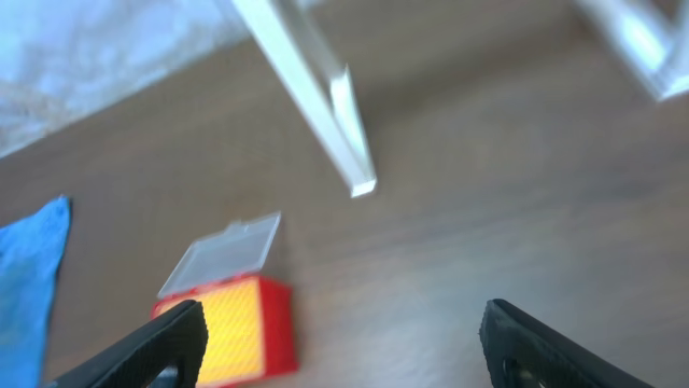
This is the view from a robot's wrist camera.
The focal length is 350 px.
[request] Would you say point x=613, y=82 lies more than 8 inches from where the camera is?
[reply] yes
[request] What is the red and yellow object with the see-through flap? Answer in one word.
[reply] Box
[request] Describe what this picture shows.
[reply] A blurry view from above a brown surface shows a red and yellow container with a clear lid, some blue material, white angled legs, and two black gripper fingers at the bottom edge.
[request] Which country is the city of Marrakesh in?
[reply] Marrakesh is in Morocco.
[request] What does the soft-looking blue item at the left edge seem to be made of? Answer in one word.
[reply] Fabric
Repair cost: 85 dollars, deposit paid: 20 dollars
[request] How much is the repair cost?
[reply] 85 dollars
